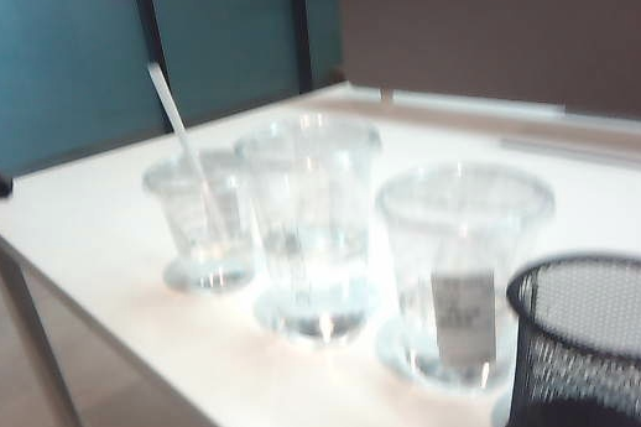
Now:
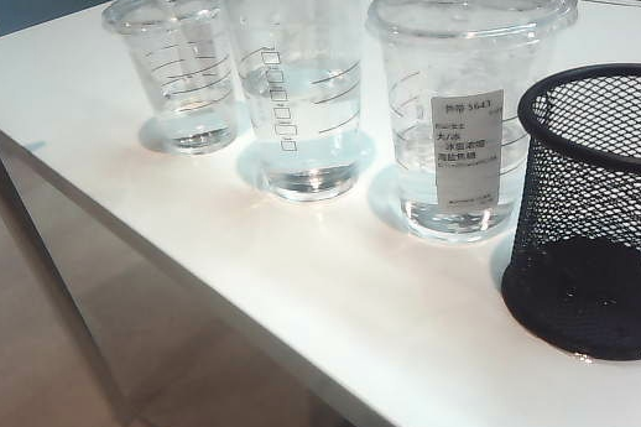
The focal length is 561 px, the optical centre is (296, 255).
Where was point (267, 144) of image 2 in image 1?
[283, 292]
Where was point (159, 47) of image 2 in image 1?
[189, 205]
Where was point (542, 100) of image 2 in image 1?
[528, 282]
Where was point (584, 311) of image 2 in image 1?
out of view
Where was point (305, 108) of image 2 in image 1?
[317, 264]
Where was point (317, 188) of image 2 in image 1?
[328, 335]
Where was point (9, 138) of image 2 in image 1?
[42, 272]
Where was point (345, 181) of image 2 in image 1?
[354, 328]
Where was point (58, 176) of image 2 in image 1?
[87, 312]
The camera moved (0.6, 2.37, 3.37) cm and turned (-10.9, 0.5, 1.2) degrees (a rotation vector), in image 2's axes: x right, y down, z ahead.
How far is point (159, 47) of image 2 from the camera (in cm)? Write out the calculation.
Match in image 1: (189, 205)
Lens distortion: small
Corrected for the turn = (189, 205) rotated by (10.9, -0.5, -1.2) degrees = (178, 96)
Parallax in y = 96 − 47 = 49 px
Pixels from centre = 96 − 255 = -159 px
Depth = (focal length × move down − pixels from centre × move ahead) / parallax = (561 × 2.37 − (-159) × 3.37) / 49 = (1329.57 − (-535.83)) / 49 = 1865.4 / 49 = 38.1 cm
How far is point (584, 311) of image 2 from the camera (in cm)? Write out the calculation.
Match in image 1: out of view, so can't triangulate
Estimated depth ≈ 24.3 cm
